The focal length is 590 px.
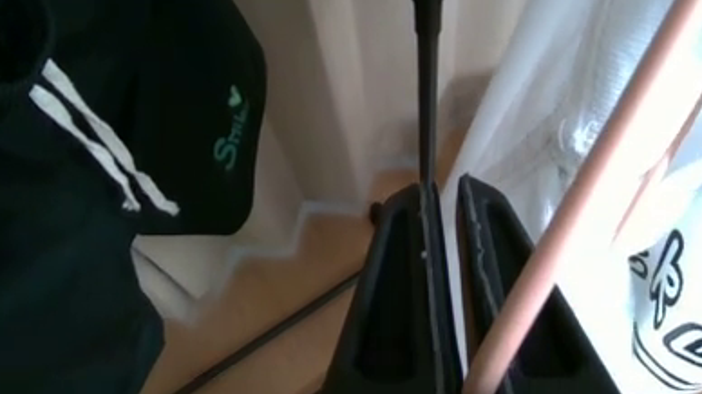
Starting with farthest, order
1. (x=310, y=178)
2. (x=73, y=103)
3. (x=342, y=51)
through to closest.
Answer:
1. (x=310, y=178)
2. (x=342, y=51)
3. (x=73, y=103)

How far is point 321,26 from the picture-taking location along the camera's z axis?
34.74 inches

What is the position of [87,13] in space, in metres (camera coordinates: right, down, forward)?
(-0.177, -0.124, 0.421)

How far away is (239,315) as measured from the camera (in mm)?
1275

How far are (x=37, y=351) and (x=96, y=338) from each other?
2.57 inches

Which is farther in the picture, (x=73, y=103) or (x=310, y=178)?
(x=310, y=178)

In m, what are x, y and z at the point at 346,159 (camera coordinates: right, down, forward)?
(-0.006, -0.072, 1.165)

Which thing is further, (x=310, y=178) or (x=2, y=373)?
(x=310, y=178)

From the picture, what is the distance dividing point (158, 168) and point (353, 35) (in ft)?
1.63

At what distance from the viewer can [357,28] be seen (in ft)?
2.98

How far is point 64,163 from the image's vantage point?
0.38 meters

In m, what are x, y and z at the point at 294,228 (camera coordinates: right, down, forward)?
(-0.123, 0.072, 1.319)

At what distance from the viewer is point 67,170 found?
0.39m

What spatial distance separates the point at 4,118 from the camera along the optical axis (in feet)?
1.08

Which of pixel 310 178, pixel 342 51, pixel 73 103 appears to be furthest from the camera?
pixel 310 178

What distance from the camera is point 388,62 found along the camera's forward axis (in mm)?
988

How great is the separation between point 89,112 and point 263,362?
92.6 cm

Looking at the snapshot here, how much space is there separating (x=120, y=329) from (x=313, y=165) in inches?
28.27

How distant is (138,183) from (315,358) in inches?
32.62

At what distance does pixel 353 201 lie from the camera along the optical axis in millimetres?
1307

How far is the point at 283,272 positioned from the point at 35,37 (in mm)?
1009

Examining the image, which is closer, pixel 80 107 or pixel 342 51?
pixel 80 107

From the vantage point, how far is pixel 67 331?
43.3 cm
